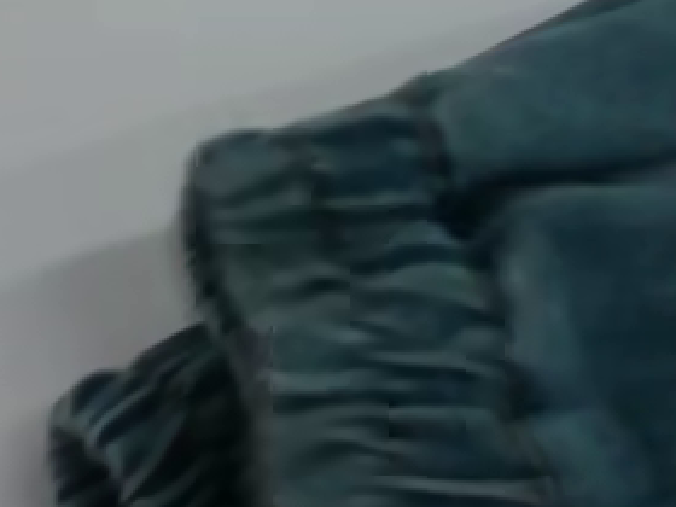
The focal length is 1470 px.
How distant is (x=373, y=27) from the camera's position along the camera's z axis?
31.9 centimetres

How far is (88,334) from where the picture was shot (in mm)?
276

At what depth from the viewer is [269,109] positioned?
12.07 inches

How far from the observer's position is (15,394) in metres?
0.27

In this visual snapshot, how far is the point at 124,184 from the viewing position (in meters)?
0.29

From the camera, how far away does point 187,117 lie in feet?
1.00

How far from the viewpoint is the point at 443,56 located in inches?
12.39

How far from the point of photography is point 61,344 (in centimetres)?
27.5
